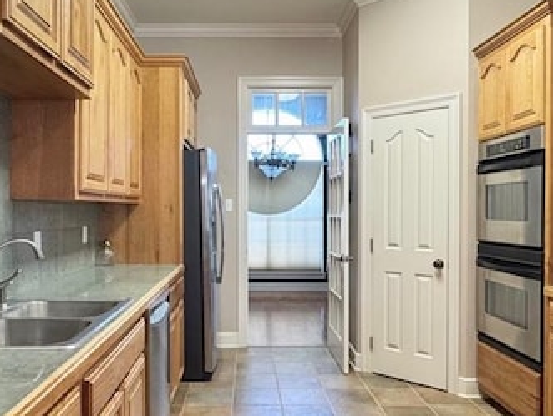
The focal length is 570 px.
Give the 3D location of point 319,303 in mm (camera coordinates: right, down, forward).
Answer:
(645, 1439, 8555)

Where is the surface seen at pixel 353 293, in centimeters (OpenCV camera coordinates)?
(63, 71, 473)

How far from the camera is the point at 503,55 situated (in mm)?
3501

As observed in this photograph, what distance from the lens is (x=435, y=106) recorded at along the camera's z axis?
4.05 meters

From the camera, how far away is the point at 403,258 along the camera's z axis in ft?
13.9

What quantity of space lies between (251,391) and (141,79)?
2362mm

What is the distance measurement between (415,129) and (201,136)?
1966 mm

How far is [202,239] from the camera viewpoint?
4136mm

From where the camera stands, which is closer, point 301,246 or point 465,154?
point 465,154

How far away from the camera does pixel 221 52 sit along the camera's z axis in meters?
5.21

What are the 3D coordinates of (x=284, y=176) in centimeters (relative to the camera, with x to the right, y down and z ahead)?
(13, -54, 979)

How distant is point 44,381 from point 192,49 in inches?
172

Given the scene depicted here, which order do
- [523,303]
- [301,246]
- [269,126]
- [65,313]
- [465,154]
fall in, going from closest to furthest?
[65,313] < [523,303] < [465,154] < [269,126] < [301,246]

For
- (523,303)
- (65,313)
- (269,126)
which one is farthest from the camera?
(269,126)

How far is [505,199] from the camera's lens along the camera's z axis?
3.48 meters

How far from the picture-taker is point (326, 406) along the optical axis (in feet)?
12.1

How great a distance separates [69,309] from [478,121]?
287 cm

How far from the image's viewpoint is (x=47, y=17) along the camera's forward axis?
172cm

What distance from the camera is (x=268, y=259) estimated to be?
9.63 metres

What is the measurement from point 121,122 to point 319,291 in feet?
20.6

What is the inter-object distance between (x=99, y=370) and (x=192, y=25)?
13.3 feet

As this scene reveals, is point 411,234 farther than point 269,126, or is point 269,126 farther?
point 269,126
